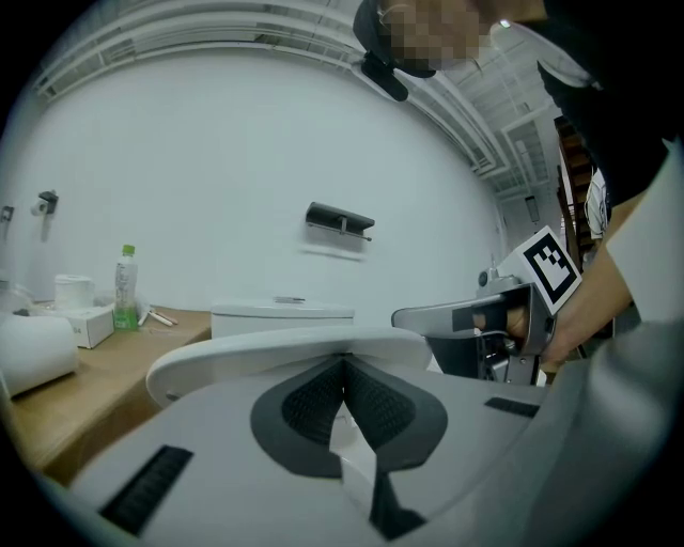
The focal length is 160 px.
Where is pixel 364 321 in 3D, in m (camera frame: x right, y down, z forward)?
(0.120, 0.222, 0.725)

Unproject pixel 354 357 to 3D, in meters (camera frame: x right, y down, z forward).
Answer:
(0.010, 0.056, 0.100)

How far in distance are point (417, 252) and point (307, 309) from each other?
78.4 centimetres

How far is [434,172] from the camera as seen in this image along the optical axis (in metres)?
1.11

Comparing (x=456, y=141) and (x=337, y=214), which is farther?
(x=456, y=141)

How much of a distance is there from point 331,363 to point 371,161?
3.388 feet

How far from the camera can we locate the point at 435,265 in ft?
3.19

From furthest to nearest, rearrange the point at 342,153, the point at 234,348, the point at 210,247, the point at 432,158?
the point at 432,158 → the point at 342,153 → the point at 210,247 → the point at 234,348

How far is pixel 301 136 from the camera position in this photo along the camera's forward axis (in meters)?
0.66

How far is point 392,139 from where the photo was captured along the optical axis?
93.5 cm

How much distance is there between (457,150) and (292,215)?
7.714 feet

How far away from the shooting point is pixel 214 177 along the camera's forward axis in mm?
500

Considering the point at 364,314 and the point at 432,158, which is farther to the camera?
the point at 432,158

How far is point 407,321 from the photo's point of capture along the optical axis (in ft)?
0.48

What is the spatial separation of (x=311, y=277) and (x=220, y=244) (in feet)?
1.21

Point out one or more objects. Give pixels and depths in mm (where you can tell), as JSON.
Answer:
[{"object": "bottle", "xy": [126, 285]}, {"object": "tank", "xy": [281, 317], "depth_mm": 350}]

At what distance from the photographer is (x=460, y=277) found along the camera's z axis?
1.11m

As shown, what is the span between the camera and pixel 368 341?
4.23 inches
